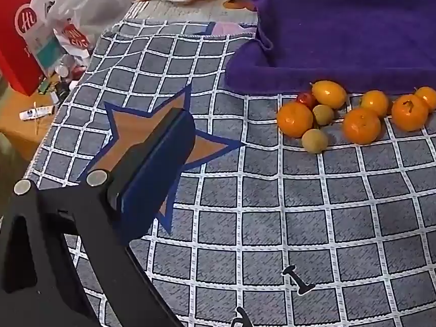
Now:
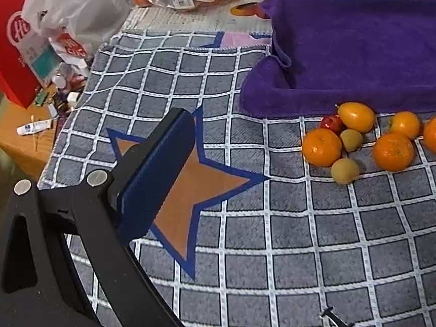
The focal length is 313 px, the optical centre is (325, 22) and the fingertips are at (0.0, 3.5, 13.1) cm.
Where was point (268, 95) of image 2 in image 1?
[250, 73]
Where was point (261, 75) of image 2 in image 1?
[244, 56]
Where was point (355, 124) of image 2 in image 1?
[327, 100]
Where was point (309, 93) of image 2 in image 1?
[286, 71]
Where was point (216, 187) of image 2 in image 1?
[197, 152]
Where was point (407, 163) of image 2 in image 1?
[374, 136]
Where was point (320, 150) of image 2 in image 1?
[291, 120]
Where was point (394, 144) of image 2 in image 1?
[361, 117]
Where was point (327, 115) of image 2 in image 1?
[302, 92]
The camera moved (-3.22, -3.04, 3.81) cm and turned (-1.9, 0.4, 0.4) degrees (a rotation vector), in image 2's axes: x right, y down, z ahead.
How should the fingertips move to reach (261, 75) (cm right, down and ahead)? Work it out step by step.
In image 1: (244, 56)
Lens distortion: small
Without the rotation = (244, 56) rotated by (1.9, -0.4, -0.4) degrees = (242, 46)
Disparity in y = 46 − 75 = -29 px
Pixels from centre = 46 − 22 = 24 px
Depth = (focal length × move down − pixels from centre × move ahead) / disparity = (313 × (-3.04) − 24 × 3.81) / (-29) = (-951.52 − 91.44) / (-29) = -1042.96 / (-29) = 36.0 cm
Right of the camera ≈ -7.5 cm
Down from the camera ≈ 6.3 cm
Offset = (right, down, depth) − fingertips = (-7.5, 6.3, 36.0) − (0.0, 3.5, 13.1) = (-7.5, 2.8, 22.9) cm
Is that point where the fingertips would close? no
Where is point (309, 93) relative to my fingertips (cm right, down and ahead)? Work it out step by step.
In image 1: (286, 71)
Lens distortion: small
Without the rotation = (286, 71) rotated by (1.9, -0.4, -0.4) degrees = (284, 61)
Disparity in y = 61 − 93 = -32 px
Pixels from centre = 61 − 22 = 39 px
Depth = (focal length × move down − pixels from centre × move ahead) / disparity = (313 × (-3.04) − 39 × 3.81) / (-32) = (-951.52 − 148.59) / (-32) = -1100.11 / (-32) = 34.4 cm
Right of the camera = (x − centre x) × depth / focal length = (309 − 325) × 34.4 / 313 = -1.8 cm
Down from the camera = (y − centre y) × depth / focal length = (93 − 22) × 34.4 / 313 = 7.8 cm
Offset = (right, down, depth) − fingertips = (-1.8, 7.8, 34.4) − (0.0, 3.5, 13.1) = (-1.8, 4.3, 21.3) cm
Is that point where the fingertips would close? no
